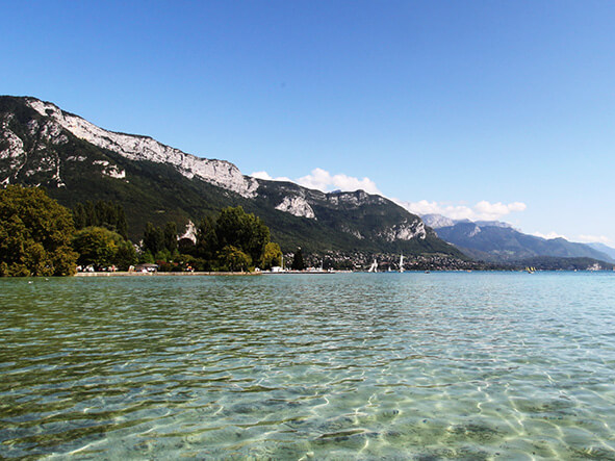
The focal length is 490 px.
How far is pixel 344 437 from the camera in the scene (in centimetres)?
721

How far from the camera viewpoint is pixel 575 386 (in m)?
9.65

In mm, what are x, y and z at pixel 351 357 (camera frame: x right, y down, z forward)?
(1331, 3608, 13893)

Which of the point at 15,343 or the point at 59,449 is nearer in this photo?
the point at 59,449

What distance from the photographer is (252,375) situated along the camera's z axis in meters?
11.9

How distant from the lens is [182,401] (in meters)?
9.66

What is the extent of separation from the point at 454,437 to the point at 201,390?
5463 mm

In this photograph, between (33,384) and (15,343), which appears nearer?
(33,384)

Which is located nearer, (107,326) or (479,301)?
(107,326)

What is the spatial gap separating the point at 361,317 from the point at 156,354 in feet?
40.5

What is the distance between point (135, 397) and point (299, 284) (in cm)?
6831

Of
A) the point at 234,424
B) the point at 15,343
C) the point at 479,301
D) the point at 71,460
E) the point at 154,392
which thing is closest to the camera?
the point at 71,460

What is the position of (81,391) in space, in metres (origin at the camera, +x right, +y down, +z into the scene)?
(-4.25, 3.16, 10.61)

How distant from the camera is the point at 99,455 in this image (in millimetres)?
6941

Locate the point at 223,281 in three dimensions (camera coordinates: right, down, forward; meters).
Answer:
(-12.83, 8.33, 83.93)

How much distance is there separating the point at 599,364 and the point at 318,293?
124 ft

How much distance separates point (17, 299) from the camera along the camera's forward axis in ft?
124

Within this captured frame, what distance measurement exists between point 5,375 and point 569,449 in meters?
11.9

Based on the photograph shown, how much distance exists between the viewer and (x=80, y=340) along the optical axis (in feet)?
58.5

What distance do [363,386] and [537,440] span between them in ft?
14.2

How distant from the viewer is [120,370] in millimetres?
12691

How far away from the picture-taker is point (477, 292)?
50.1 metres

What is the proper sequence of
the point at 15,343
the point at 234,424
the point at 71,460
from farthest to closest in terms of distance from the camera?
the point at 15,343 > the point at 234,424 > the point at 71,460
